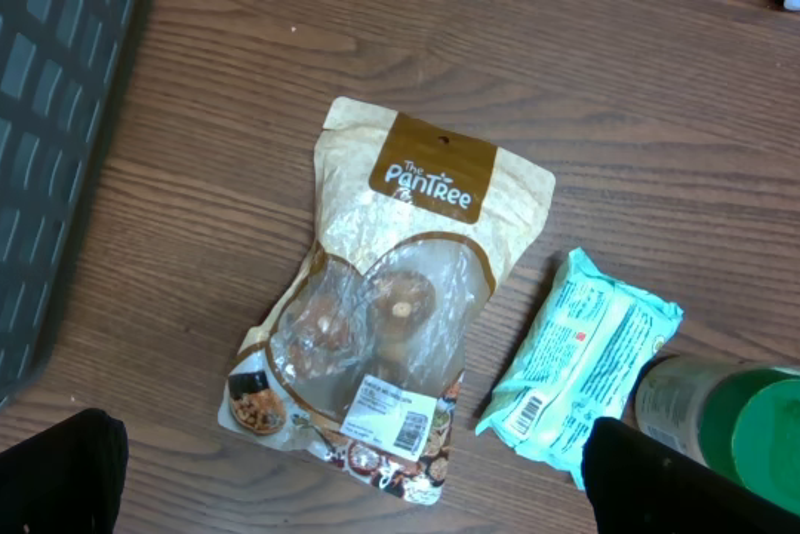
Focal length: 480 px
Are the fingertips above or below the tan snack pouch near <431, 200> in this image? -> below
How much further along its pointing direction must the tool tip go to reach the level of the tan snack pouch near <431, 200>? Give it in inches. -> about 8.0 in
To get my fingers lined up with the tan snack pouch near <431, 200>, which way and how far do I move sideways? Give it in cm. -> 4.9 cm to the right
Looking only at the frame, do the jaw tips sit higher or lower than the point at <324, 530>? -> higher
